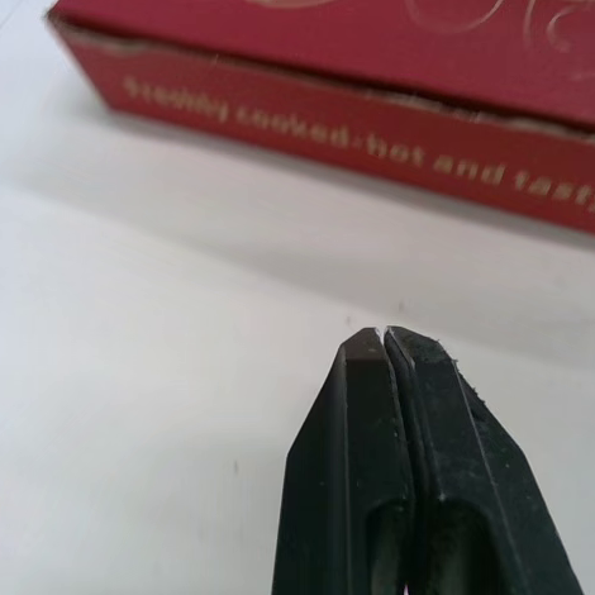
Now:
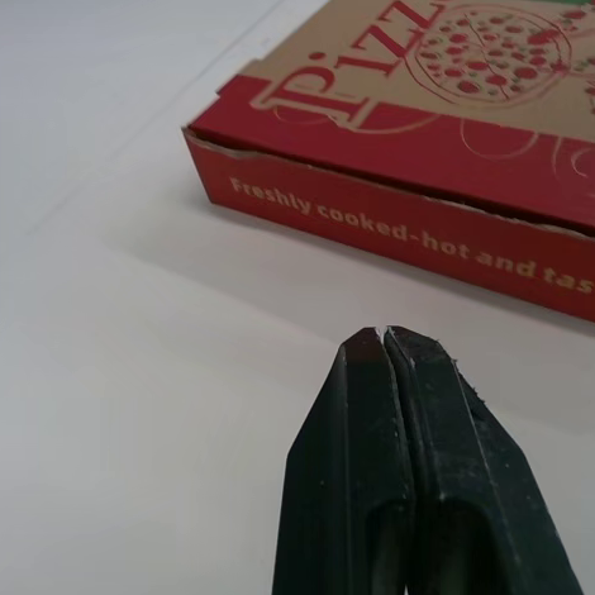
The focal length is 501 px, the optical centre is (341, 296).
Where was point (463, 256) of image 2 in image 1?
[418, 163]
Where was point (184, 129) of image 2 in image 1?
[47, 17]
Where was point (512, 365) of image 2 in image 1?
[479, 288]
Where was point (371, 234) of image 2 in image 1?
[304, 142]
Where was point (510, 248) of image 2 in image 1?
[474, 151]
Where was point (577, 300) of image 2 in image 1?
[553, 206]
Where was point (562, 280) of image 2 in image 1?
[536, 185]
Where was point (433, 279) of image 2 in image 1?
[385, 190]
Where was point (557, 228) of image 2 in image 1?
[532, 125]
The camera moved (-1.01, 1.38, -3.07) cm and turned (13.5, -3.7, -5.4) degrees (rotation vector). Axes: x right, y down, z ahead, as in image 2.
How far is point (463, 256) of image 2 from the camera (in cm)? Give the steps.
Same point in image 1: (418, 163)
Lens distortion: small
With the camera's turn undone = (418, 163) rotated by (-13.5, 3.7, 5.4) degrees = (455, 292)
Disparity in y = 292 - 256 = 36 px
Pixels from centre = 292 - 296 = -4 px
Depth = (focal length * move down - pixels from centre * move ahead) / disparity = (501 * 1.38 - (-4) * (-3.07)) / 36 = (691.38 - 12.28) / 36 = 679.1 / 36 = 18.9 cm
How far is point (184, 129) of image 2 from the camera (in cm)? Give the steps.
Same point in image 1: (47, 17)
Lens distortion: too large to triangulate
Depth: about 22.1 cm
